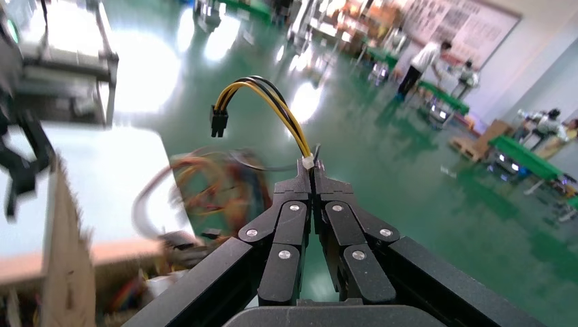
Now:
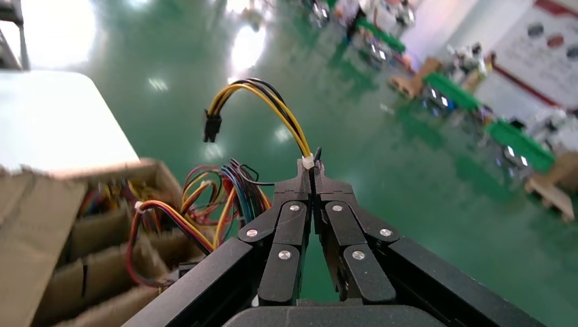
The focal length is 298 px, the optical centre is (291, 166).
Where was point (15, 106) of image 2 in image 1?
[88, 162]
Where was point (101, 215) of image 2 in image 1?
[136, 310]
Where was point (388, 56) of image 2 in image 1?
[448, 116]
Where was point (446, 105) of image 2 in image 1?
[517, 170]
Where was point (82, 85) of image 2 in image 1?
[150, 142]
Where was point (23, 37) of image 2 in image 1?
[112, 99]
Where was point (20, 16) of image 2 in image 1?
[114, 80]
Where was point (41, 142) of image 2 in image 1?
[102, 200]
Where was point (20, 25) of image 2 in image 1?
[112, 88]
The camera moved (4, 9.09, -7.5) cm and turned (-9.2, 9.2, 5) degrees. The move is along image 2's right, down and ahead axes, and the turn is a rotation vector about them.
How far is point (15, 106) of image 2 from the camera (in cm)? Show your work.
Match in image 1: (88, 162)
Lens distortion: small
Without the rotation = (88, 162) rotated by (9.2, -9.2, -5) degrees = (4, 133)
Parallax in y = 133 − 106 = 27 px
Pixels from centre = 133 − 166 = -33 px
Depth = (focal length × move down − pixels from centre × move ahead) / parallax = (298 × 9.09 − (-33) × (-7.5)) / 27 = (2708.82 − 247.5) / 27 = 2461.32 / 27 = 91.2 cm
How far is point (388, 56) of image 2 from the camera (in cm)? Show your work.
Match in image 1: (448, 116)
Lens distortion: small
Without the rotation = (448, 116) rotated by (9.2, -9.2, -5) degrees = (390, 59)
Parallax in y = 59 − 56 = 3 px, too small to triangulate
Depth ≈ 740.3 cm
